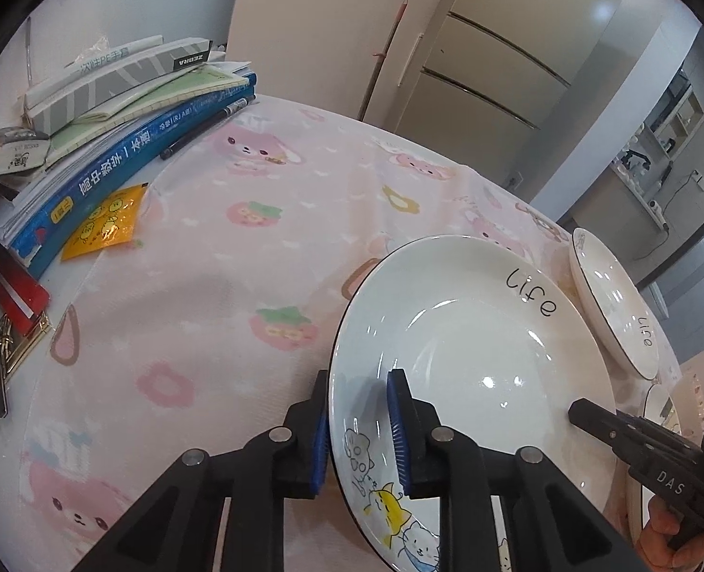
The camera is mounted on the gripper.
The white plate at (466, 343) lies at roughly 15.9 centimetres from the camera.
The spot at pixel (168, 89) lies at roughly 16.5 centimetres from the camera.
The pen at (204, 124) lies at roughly 20.6 centimetres from the camera.
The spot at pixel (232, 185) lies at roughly 18.0 centimetres from the camera.
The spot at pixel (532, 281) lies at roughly 17.9 centimetres from the camera.
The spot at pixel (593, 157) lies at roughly 90.9 centimetres from the camera.
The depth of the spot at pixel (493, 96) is 79.6 centimetres.
